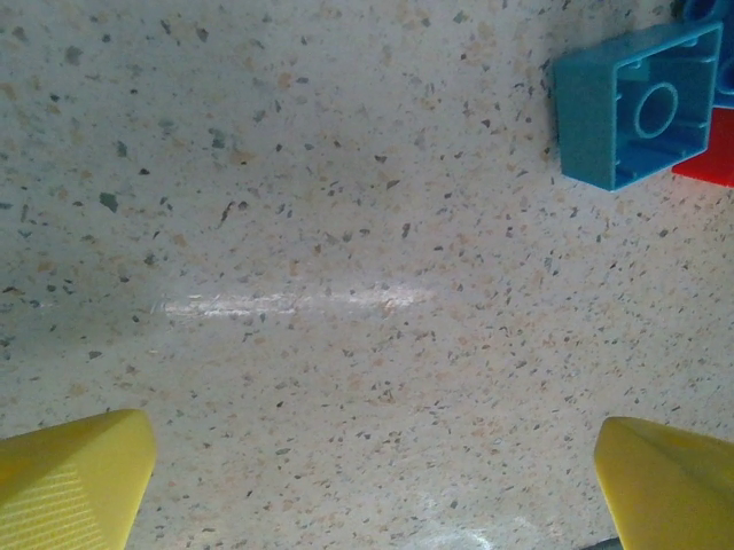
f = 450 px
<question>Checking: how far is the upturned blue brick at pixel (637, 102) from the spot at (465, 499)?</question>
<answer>About 6.5 inches, straight-line.</answer>
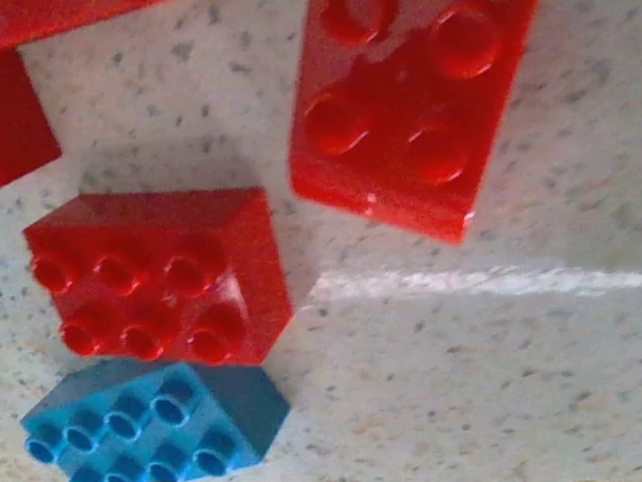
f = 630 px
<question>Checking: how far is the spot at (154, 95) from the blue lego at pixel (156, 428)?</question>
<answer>About 3.0 inches, straight-line.</answer>
